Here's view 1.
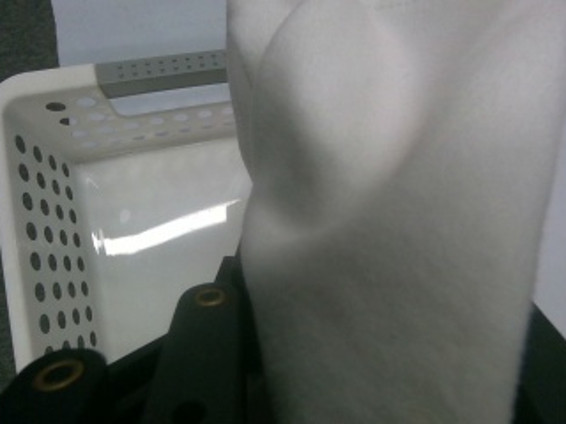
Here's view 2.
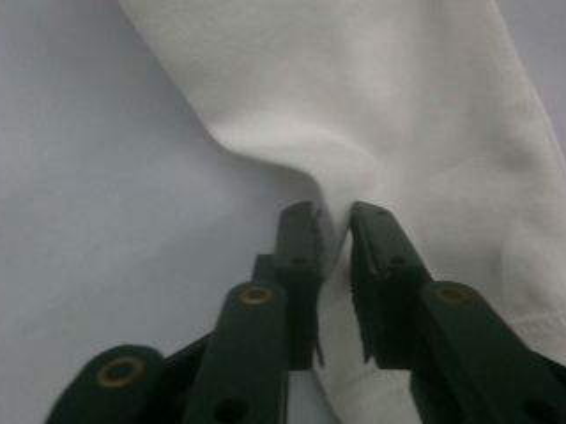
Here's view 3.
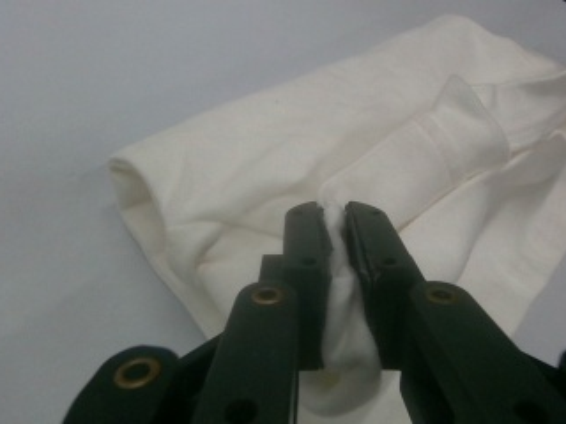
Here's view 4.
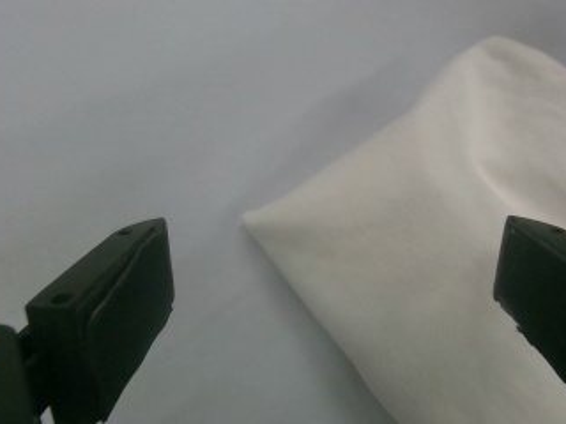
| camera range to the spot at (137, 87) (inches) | 7.8 |
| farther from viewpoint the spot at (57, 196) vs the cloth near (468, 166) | spot at (57, 196) |
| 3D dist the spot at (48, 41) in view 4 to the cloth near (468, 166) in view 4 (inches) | 8.3 |
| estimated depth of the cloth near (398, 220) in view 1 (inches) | 2.5 |
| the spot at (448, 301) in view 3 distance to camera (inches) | 2.7 |
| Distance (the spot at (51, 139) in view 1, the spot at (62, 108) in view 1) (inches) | 1.0 |
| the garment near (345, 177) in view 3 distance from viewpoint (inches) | 6.2 |
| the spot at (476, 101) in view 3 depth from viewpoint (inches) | 7.4 |
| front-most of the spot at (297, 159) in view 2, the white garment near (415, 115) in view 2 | spot at (297, 159) in view 2 |
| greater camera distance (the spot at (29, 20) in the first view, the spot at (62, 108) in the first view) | spot at (29, 20) in the first view |
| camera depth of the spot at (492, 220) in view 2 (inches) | 5.0 |
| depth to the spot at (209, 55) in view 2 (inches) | 4.1 |
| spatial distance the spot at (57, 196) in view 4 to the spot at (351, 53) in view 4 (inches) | 7.2 |
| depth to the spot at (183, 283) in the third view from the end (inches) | 4.0 |
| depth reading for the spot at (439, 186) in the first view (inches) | 2.4 |
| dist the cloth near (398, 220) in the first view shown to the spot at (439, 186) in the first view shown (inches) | 0.3 |
